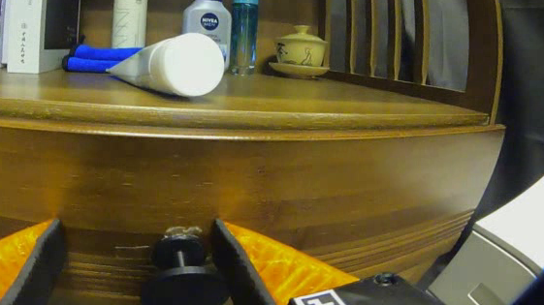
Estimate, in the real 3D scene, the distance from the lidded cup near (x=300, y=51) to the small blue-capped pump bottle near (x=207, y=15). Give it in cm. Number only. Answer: 13.8
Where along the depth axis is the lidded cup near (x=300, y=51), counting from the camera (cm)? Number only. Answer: 41.3
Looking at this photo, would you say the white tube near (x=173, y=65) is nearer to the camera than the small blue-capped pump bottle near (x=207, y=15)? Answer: Yes
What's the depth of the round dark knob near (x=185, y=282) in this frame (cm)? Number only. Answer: 11.9
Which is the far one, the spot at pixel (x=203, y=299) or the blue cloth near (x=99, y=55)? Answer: blue cloth near (x=99, y=55)
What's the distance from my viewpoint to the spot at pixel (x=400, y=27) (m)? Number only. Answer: 0.345
